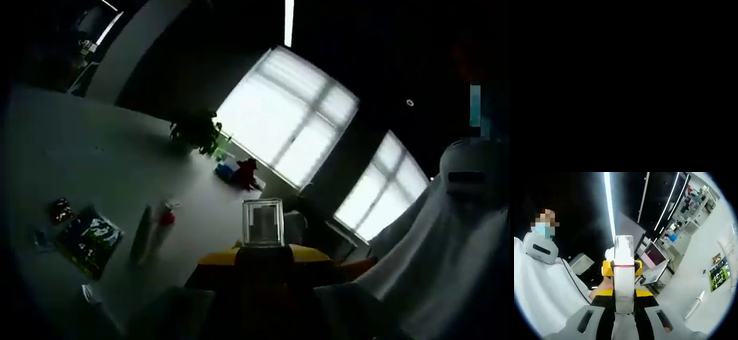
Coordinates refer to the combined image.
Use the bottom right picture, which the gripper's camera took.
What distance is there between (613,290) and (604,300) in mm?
28

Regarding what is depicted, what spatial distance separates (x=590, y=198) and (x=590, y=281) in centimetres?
460.7

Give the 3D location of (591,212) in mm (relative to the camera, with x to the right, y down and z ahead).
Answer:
(-941, -1242, 1681)

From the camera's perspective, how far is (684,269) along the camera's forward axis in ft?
1.445

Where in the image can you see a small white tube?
(694, 305)

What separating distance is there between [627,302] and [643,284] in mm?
664

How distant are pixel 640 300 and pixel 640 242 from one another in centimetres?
62.8

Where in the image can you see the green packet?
(719, 275)

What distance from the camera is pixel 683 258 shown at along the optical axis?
0.595 m

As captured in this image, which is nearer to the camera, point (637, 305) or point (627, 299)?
point (637, 305)

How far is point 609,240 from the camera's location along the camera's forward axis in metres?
3.115

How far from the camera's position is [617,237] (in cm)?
10.5

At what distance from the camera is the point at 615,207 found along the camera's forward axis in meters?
2.109

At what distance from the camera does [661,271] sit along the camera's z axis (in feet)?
1.795

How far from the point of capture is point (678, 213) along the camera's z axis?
343.4cm

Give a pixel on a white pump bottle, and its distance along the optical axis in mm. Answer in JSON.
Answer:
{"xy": [623, 277], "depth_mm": 98}

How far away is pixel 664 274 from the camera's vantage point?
1.702 metres

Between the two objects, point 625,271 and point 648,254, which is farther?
point 648,254

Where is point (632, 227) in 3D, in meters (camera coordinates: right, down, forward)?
(0.071, -0.256, 0.622)

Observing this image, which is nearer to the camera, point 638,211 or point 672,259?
point 638,211
